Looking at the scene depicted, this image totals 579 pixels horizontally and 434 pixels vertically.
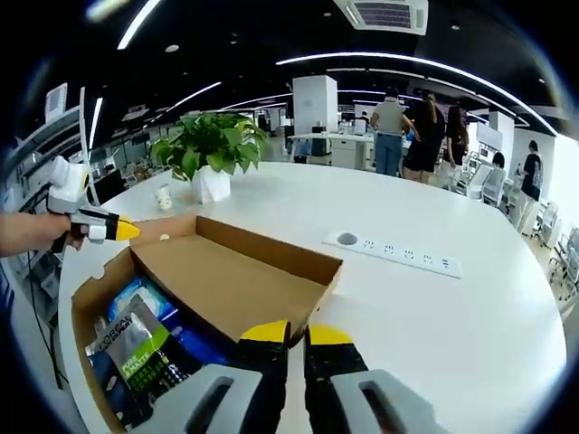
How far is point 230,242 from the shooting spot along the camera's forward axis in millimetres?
308

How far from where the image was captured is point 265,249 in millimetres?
271

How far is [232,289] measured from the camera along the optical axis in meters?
0.20

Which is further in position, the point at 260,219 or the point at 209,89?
the point at 209,89

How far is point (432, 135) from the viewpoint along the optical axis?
62.18 inches

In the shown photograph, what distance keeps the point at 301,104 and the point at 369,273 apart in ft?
18.24

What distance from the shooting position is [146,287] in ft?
0.69

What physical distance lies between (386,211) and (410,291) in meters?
0.28

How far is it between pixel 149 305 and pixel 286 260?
19.4 centimetres

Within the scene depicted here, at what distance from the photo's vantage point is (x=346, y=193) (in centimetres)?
58.9

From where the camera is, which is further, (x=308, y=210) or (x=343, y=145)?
(x=343, y=145)

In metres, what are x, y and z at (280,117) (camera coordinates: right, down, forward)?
(-0.491, -3.665, 5.292)

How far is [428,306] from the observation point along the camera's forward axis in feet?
0.71

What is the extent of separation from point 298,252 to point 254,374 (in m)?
0.19

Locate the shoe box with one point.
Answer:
[95, 298]

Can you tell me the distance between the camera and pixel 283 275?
0.25 metres

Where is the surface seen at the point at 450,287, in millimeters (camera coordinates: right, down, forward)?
(263, 92, 237)

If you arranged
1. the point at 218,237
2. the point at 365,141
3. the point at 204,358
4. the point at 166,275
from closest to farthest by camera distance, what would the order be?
the point at 204,358, the point at 166,275, the point at 218,237, the point at 365,141
